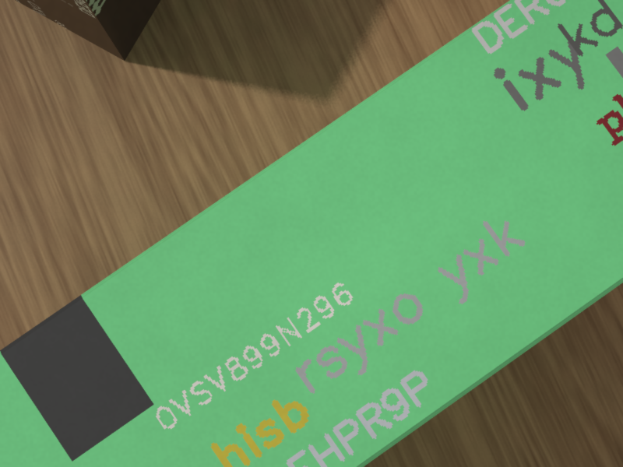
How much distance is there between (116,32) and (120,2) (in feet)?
0.058

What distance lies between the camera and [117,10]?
1.488 feet

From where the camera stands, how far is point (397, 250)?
0.660ft

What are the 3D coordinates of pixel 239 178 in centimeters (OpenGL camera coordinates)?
(-3.1, 2.4, -49.2)

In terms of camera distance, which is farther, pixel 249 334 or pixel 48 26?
pixel 48 26

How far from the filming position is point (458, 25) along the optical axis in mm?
499

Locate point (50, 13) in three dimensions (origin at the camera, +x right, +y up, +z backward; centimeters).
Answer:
(-11.1, 9.4, -48.4)

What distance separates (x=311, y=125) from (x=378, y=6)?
61 millimetres

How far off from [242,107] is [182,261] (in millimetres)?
300

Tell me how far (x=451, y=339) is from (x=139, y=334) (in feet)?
0.180

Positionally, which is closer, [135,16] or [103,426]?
[103,426]

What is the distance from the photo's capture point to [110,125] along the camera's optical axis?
49.5 centimetres

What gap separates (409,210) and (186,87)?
309 mm

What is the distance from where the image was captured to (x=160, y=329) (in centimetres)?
20.0

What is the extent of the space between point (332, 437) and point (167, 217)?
0.993ft

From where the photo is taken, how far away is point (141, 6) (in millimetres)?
479

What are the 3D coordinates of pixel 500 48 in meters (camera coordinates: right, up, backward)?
(0.034, 0.033, -0.205)

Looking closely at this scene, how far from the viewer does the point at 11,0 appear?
19.74 inches

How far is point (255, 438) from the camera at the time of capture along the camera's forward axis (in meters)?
0.198

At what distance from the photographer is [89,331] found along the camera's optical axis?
200 millimetres

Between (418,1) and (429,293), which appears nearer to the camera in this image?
(429,293)
